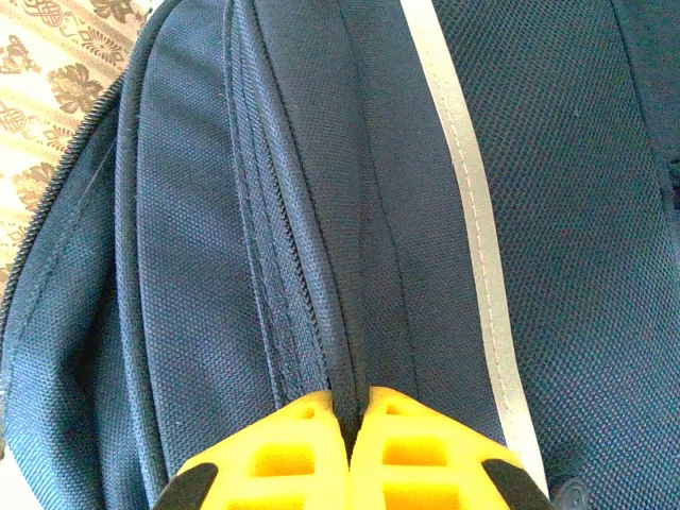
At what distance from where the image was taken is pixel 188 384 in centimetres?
10.1

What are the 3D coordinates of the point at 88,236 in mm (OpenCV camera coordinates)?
(-74, -5, 119)

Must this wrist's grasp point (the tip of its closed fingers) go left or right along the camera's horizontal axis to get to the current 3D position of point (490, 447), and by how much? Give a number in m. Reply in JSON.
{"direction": "right", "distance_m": 0.022}

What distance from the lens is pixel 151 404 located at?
0.328ft

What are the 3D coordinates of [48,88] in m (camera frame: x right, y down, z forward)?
(-0.382, -0.215, 0.531)

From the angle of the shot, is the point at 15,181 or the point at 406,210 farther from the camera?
the point at 15,181

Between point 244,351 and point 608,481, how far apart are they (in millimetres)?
115

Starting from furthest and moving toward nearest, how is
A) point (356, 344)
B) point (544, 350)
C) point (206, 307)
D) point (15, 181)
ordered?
point (15, 181)
point (544, 350)
point (206, 307)
point (356, 344)

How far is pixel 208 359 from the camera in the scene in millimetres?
103

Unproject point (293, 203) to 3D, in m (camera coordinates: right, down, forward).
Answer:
(-0.010, -0.010, 0.085)

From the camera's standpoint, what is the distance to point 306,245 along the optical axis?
8.3cm

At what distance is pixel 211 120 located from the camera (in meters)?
0.117

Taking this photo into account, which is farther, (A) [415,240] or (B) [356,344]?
(A) [415,240]

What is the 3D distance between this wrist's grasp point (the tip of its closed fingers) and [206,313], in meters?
0.043

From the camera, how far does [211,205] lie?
11.2 centimetres

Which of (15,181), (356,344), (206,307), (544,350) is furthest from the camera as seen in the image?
(15,181)

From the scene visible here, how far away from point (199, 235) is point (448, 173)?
78 mm

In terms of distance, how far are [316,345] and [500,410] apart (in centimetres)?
7.2

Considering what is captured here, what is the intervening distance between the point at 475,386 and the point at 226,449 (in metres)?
0.081

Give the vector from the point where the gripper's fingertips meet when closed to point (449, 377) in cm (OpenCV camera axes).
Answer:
(3.0, 0.1, 2.9)

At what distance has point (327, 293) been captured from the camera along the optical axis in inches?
3.22

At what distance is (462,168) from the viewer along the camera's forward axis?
13.2 centimetres

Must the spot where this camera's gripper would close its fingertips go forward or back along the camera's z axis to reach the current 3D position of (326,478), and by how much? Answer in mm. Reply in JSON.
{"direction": "back", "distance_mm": 35}

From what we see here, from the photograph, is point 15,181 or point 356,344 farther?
point 15,181

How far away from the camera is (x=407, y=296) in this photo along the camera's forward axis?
125 millimetres

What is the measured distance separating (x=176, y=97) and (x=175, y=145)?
16mm
